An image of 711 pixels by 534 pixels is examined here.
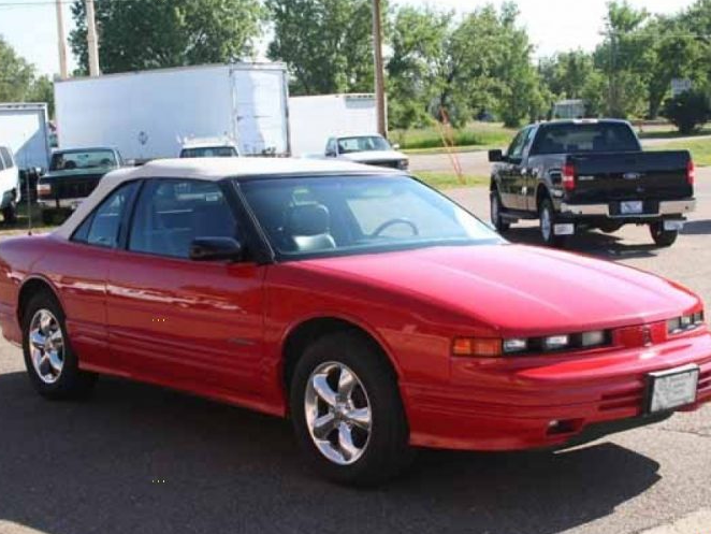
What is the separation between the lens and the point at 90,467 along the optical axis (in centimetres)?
576

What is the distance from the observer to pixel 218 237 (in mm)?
5879

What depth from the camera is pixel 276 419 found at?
669 cm

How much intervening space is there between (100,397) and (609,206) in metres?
9.42

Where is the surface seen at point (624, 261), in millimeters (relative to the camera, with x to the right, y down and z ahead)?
(3484, -70, 14174)

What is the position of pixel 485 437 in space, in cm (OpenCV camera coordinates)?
(57, 75, 483)

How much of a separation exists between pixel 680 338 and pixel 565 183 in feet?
32.6

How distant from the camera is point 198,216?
638 centimetres

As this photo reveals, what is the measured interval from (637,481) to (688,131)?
72152 mm

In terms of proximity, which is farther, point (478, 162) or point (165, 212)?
point (478, 162)

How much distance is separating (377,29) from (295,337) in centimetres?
3104

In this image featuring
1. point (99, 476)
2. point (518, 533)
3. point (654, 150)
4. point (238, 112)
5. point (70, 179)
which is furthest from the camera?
point (238, 112)

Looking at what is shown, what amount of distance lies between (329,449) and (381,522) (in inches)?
25.2

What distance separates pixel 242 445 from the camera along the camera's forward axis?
6.13 meters

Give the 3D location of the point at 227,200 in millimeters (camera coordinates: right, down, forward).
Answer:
(-717, -372, 6136)

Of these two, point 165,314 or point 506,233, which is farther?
point 506,233

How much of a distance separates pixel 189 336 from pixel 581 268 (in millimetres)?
2173

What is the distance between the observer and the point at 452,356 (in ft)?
15.9

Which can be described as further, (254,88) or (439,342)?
(254,88)

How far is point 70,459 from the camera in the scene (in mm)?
5929

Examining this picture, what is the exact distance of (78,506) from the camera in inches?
202

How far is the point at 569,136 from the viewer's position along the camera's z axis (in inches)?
662

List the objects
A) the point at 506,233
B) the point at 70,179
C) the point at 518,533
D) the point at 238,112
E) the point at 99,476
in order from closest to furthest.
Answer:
the point at 518,533 → the point at 99,476 → the point at 506,233 → the point at 70,179 → the point at 238,112
